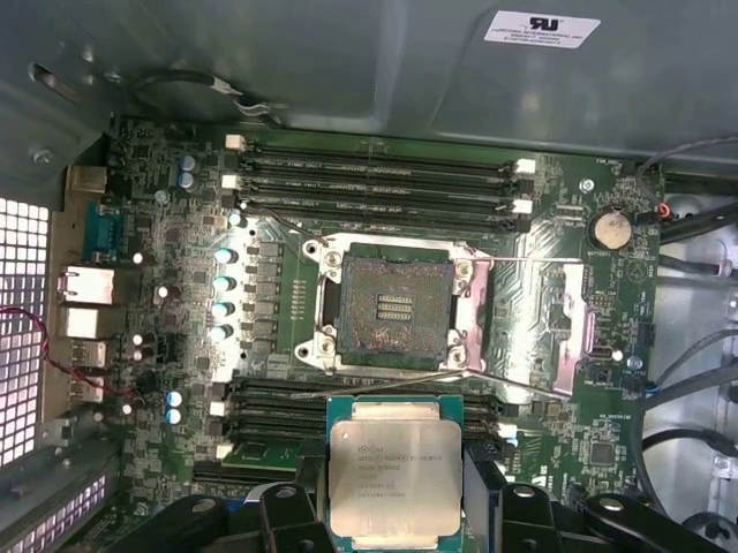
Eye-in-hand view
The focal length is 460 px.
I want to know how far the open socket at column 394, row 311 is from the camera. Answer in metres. 0.246 metres
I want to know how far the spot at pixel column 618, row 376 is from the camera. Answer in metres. 0.252 metres
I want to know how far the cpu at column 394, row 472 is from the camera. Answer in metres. 0.143 metres
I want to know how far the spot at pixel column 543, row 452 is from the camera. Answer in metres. 0.252 metres
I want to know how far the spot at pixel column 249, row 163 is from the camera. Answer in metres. 0.237 metres
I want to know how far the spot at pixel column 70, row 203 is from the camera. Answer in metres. 0.220 metres
